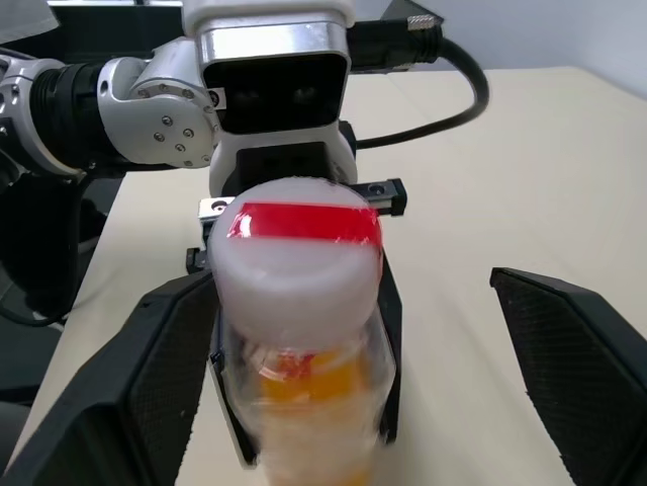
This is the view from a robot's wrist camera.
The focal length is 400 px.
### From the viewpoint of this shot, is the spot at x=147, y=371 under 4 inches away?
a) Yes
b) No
a) Yes

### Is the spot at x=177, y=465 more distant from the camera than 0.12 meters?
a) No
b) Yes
a) No

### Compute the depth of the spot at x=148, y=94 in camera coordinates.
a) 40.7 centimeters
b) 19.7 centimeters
b) 19.7 centimeters

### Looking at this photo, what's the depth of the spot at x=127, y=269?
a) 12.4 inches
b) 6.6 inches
a) 12.4 inches

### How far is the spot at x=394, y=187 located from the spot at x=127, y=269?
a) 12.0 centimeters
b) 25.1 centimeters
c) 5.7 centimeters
b) 25.1 centimeters

